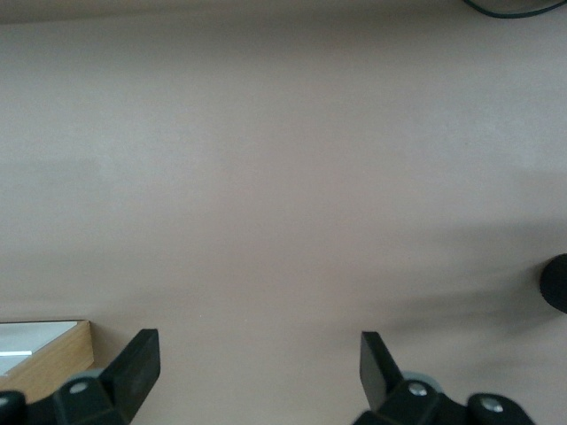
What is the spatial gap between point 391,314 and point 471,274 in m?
0.146

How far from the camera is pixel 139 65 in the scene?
1.770ft

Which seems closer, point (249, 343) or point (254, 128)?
point (254, 128)

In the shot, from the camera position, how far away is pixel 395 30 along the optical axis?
0.520m

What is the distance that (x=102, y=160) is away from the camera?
1.826 ft

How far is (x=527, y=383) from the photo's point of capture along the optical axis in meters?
0.569

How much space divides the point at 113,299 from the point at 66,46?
0.419 metres

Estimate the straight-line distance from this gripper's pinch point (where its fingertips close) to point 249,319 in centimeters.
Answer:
43.0

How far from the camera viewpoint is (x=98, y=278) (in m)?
0.577

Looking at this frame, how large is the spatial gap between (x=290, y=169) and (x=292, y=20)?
228 millimetres

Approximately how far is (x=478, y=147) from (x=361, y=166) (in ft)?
0.607

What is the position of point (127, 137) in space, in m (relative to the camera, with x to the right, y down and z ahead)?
(-0.256, -0.124, 0.552)

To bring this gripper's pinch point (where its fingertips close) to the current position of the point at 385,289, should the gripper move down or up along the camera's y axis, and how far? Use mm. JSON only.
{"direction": "down", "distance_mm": 64}

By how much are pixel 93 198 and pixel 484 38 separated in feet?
2.190

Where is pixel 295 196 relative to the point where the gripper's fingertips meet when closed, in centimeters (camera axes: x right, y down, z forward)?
(2.6, -8.8, 38.8)

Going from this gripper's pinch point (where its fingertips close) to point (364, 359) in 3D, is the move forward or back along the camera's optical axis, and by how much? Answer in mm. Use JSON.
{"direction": "back", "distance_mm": 20}

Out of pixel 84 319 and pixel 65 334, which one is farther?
pixel 84 319

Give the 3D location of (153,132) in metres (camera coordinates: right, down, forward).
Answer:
(-0.212, -0.131, 0.549)

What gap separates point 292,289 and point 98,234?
0.336 meters

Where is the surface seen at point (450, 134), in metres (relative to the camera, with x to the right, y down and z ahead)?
(0.258, -0.125, 0.533)

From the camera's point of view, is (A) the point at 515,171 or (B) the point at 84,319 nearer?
(A) the point at 515,171

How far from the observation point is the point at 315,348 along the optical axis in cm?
57.6

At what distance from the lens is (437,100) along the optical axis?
52.9 cm

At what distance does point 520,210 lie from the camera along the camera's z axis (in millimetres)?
541

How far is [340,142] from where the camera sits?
1.773ft
